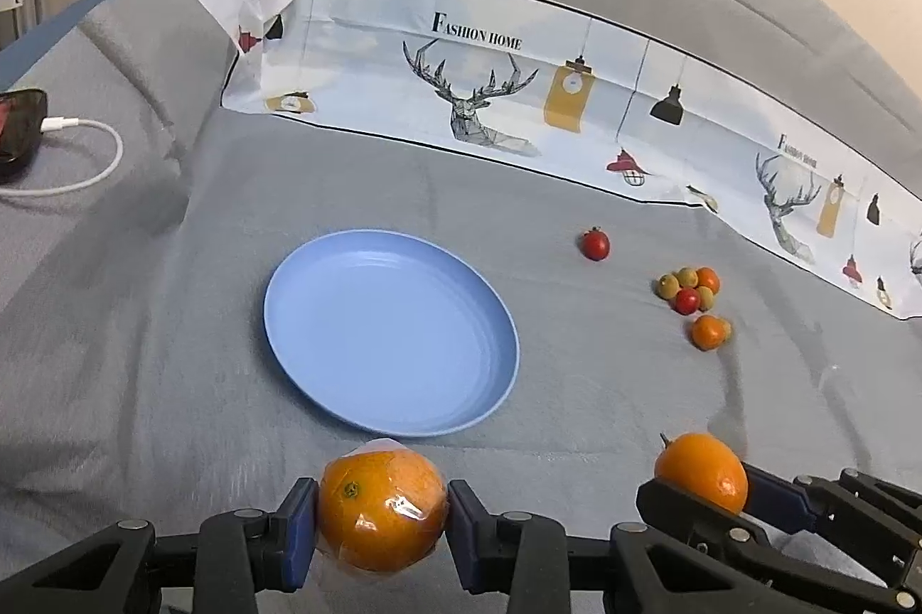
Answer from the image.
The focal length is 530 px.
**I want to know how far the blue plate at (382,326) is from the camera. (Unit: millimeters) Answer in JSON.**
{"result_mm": 406}

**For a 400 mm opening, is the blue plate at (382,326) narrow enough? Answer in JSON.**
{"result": true}

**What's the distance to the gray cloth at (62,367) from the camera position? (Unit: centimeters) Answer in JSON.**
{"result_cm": 23.6}

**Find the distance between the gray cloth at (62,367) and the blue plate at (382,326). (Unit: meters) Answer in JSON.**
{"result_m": 0.238}

